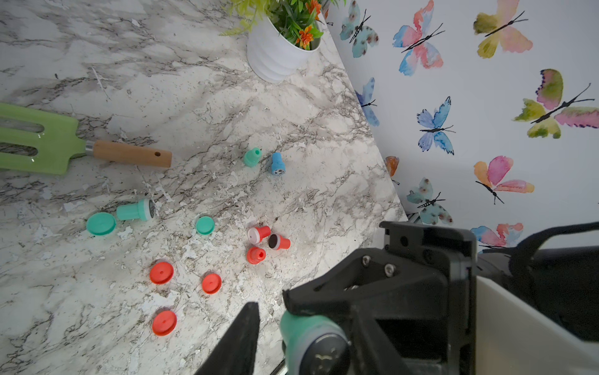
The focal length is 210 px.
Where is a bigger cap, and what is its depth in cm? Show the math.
Location: (100, 224)
Edges: (101, 212), (101, 235)
Span in pixels = 235 - 212 = 23 px
Actual span: about 2.6 cm
Depth = focal length * actual span / span in pixels = 210 * 2.6 / 23 = 23.7 cm
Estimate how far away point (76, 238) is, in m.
0.24
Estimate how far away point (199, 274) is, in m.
0.31
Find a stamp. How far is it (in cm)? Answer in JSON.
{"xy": [298, 327], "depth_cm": 9.4}
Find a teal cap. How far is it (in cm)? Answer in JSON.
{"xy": [205, 225], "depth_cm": 32.1}
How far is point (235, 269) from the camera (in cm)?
33.7
